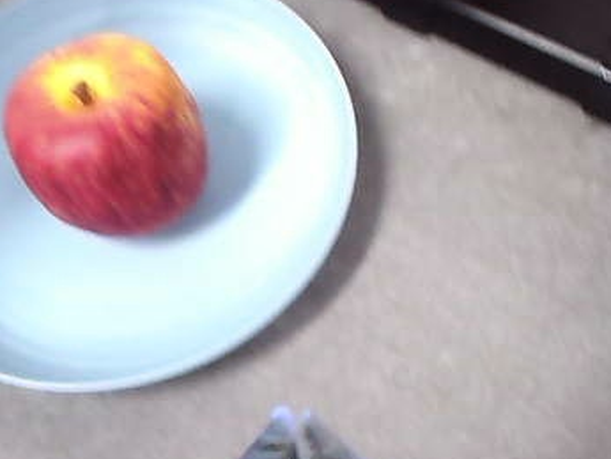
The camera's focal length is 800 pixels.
Tell me the distance between the camera and pixel (477, 85). (in centimetres) -> 35.8 cm.
Checking: how far is pixel (114, 247) from my camera right now (centimetres)? -> 33.0 cm.
Work out how far pixel (96, 52) is from the camera's viewpoint. (in centimetres) -> 28.6 cm.
What's the depth of pixel (429, 32) in this frame (centimetres)? -> 37.1 cm.
Tell me the distance between pixel (75, 13) and pixel (96, 52). (in centimetres) -> 9.8 cm.
Given 20 cm, is pixel (36, 261) nearer the camera than that? -> No.
